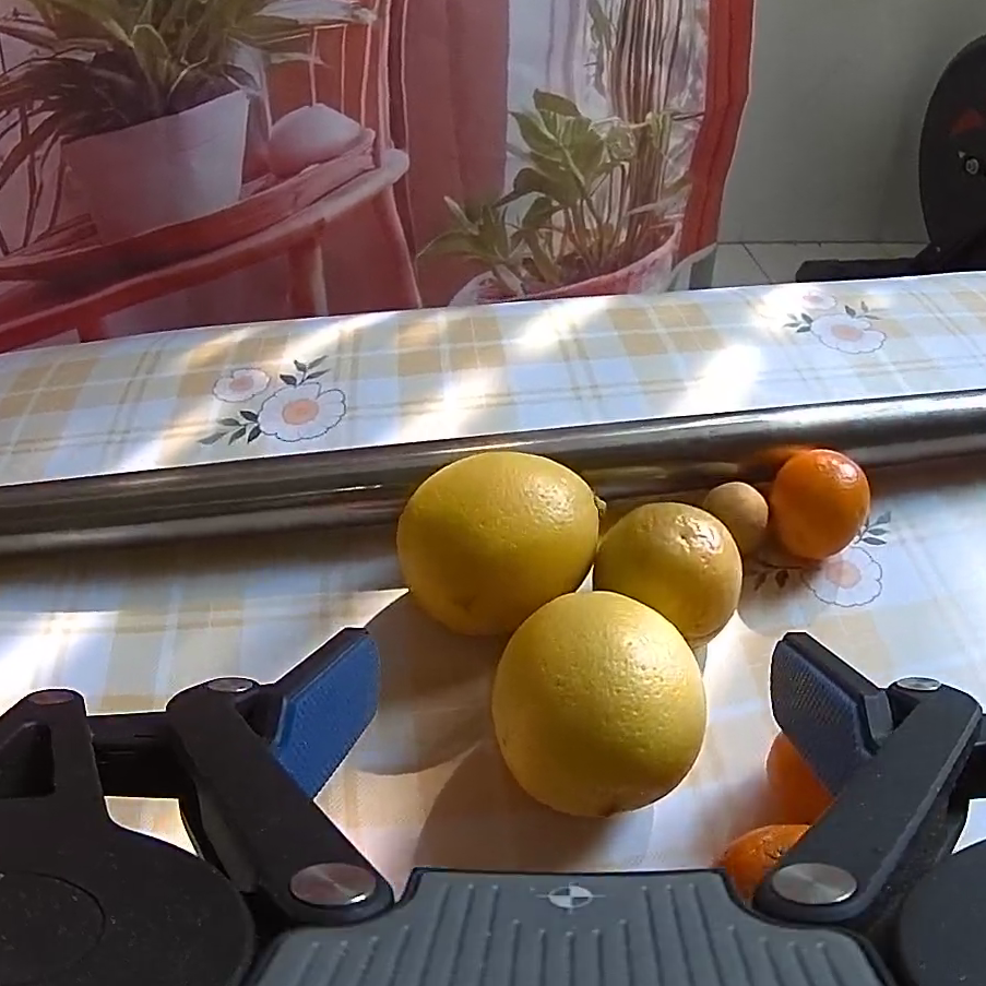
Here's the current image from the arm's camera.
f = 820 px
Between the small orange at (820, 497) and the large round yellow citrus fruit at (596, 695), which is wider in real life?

the large round yellow citrus fruit

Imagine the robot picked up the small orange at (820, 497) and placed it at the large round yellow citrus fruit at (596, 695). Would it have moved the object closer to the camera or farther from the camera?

closer

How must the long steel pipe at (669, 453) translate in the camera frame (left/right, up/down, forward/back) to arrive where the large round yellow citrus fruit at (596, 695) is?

1.1 in left; 2.2 in down; 3.9 in back

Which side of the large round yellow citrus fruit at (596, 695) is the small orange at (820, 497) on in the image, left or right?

right

